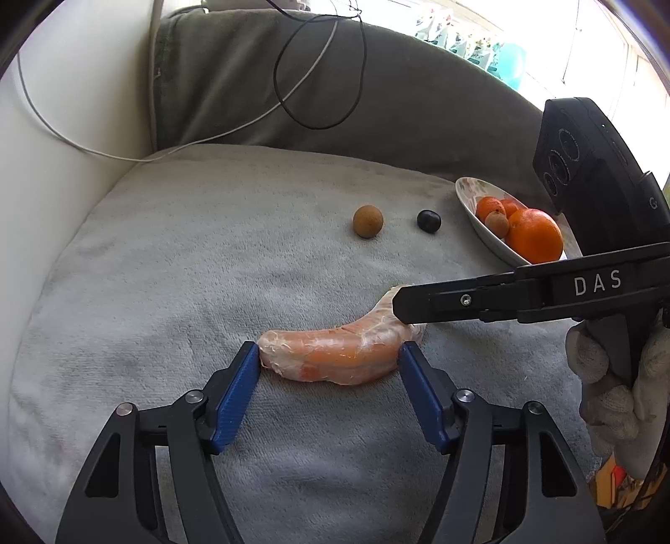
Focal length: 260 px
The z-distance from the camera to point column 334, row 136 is 30.7 cm.
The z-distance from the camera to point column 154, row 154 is 24.7 cm.
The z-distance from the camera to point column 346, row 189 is 25.0 cm.
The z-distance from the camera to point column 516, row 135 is 29.5 cm.
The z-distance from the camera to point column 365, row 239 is 20.4 cm.
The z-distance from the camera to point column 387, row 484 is 8.7 cm.
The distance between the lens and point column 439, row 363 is 13.6 cm.
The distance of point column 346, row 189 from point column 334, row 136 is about 11.6 cm.
